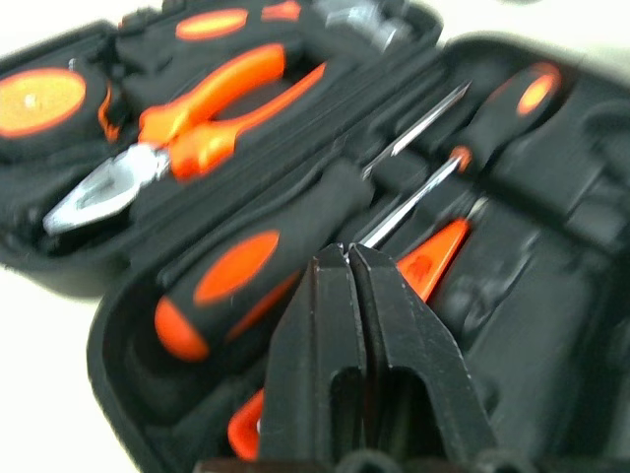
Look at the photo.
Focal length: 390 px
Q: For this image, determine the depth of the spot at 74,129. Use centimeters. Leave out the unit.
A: 15.1
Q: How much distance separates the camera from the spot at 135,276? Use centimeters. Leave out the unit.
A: 10.7
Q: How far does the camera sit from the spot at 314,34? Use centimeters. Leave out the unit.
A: 20.3
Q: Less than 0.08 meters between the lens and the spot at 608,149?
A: No
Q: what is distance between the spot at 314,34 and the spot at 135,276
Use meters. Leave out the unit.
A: 0.160
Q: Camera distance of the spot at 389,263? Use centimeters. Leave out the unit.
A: 7.4
